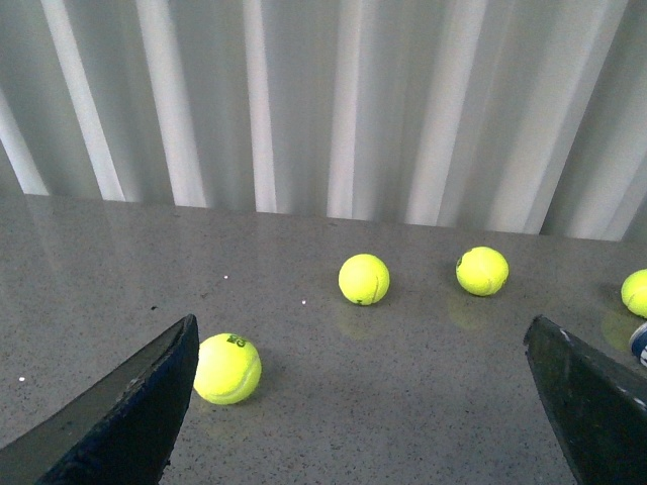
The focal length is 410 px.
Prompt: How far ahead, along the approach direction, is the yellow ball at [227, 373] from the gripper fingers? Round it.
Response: It's 18 cm.

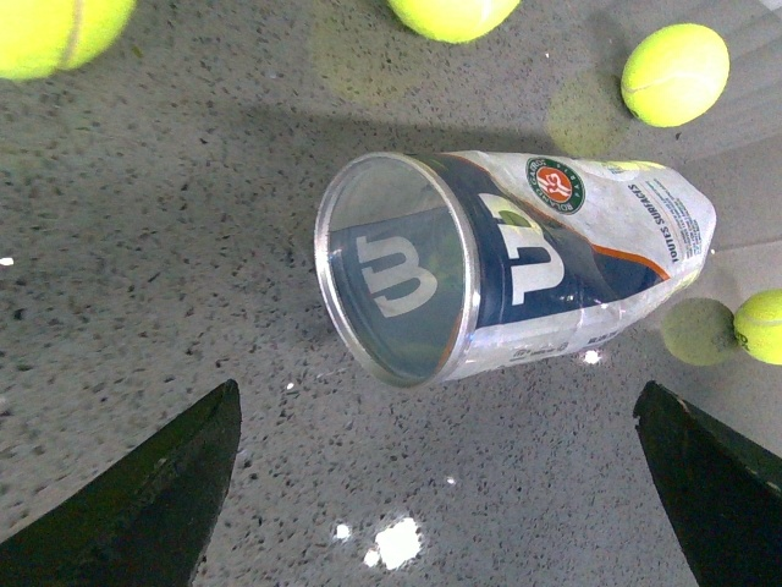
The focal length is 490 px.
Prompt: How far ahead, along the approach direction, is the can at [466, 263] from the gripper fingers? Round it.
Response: It's 4 cm.

